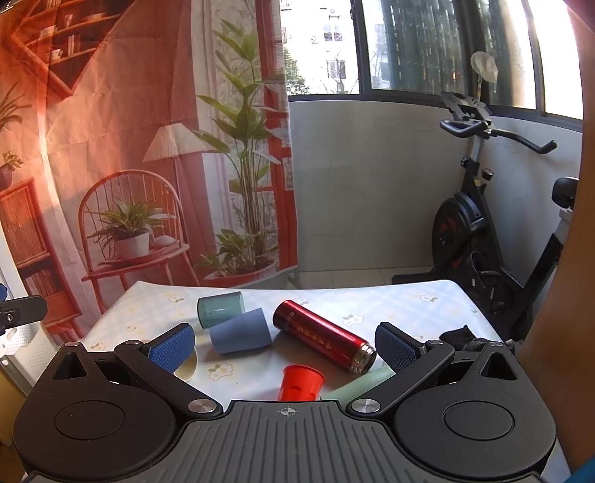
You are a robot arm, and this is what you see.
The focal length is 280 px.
The side of the image the red metal flask must move toward to reach the black cloth at pixel (459, 336) is the right.
Which way the pale green cup at pixel (363, 385) moves to reach the blue-grey cup at pixel (240, 336), left or right in the image: left.
If the black cloth at pixel (459, 336) were picked up and set down at the red cup at pixel (300, 383), it would have traveled across the image to the left.
